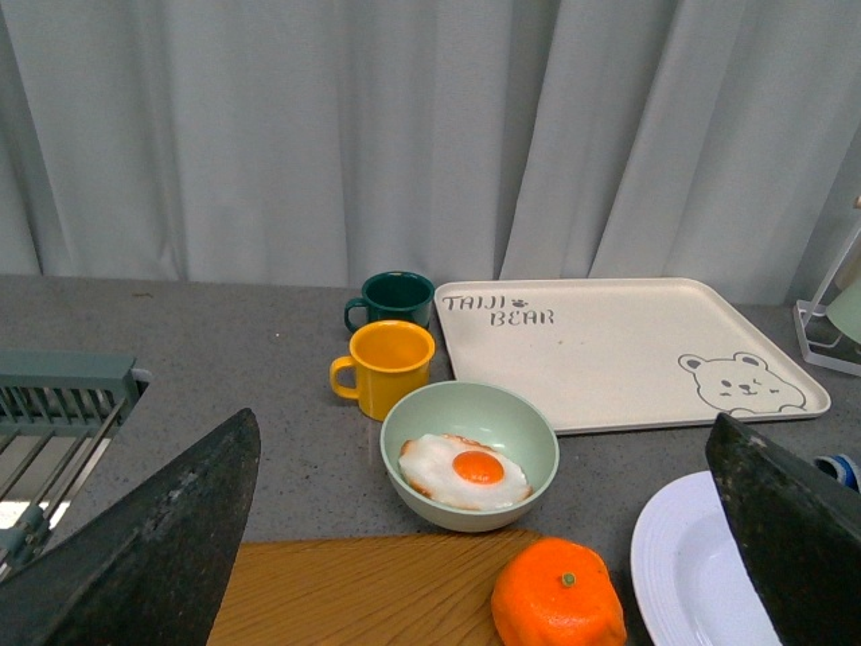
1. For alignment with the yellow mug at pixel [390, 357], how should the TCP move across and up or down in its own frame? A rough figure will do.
5 cm to the left; 21 cm down
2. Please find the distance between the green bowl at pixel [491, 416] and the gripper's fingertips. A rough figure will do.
36 cm
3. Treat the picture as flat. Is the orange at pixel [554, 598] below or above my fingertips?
below
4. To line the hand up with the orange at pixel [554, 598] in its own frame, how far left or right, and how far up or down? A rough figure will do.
6 cm to the right; 21 cm down
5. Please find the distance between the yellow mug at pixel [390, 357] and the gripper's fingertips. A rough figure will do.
41 cm
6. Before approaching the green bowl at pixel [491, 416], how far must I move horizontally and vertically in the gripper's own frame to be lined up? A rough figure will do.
4 cm to the right; 23 cm down
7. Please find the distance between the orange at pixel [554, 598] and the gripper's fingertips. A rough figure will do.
24 cm
